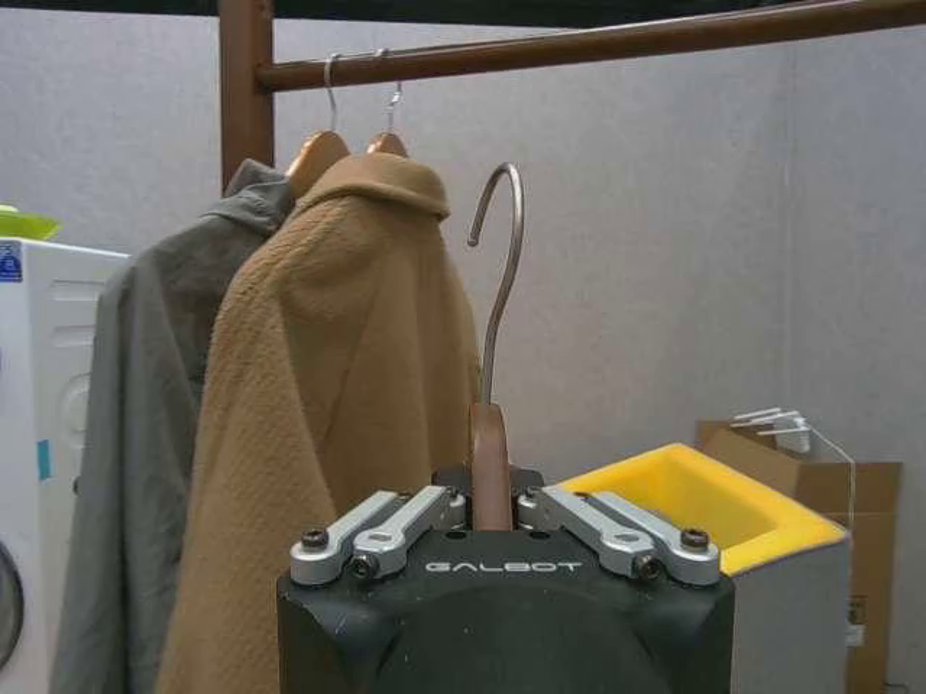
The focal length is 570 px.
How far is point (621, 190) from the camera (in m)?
2.046
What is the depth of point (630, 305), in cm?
208.1
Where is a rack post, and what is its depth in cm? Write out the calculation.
Location: (255, 25)
Edge pixels: (222, 93), (271, 93)
Span in pixels = 271 - 222 = 49 px
Actual span ~ 4.3 cm
Depth = focal length * actual span / span in pixels = 570 * 4.3 / 49 = 50.0 cm
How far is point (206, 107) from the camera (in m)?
1.925
